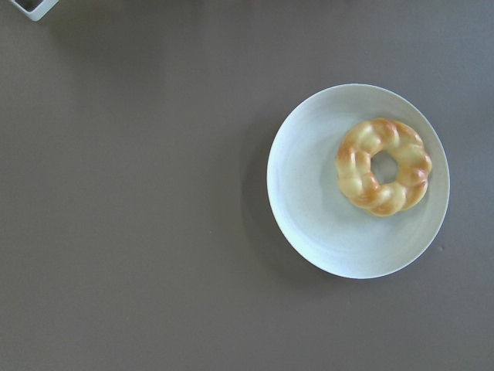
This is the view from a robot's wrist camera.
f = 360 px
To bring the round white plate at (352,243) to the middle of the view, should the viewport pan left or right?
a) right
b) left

a) right

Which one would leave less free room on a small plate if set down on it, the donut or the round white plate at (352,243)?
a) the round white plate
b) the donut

a) the round white plate

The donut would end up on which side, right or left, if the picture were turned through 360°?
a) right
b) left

a) right

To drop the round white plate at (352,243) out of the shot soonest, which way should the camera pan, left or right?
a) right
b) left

b) left

